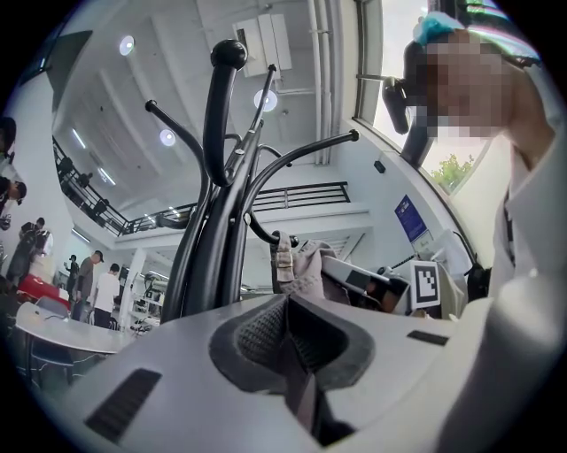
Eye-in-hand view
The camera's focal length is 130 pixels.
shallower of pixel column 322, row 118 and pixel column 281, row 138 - Pixel column 322, row 118
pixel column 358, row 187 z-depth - 7.9 feet
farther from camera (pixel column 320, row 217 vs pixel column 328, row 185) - Pixel column 328, row 185
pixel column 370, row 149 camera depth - 5.6 feet
